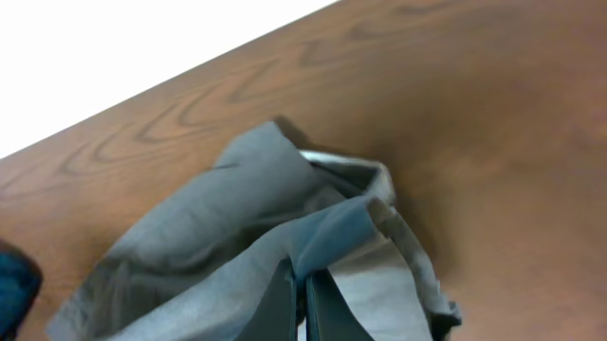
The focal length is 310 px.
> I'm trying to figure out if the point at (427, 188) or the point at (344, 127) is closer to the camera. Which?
the point at (427, 188)
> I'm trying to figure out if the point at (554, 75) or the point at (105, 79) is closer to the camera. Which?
the point at (554, 75)
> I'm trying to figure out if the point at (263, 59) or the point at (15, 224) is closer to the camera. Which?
the point at (263, 59)
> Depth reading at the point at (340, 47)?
about 46.7 cm
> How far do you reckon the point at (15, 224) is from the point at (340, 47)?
about 70.2 cm
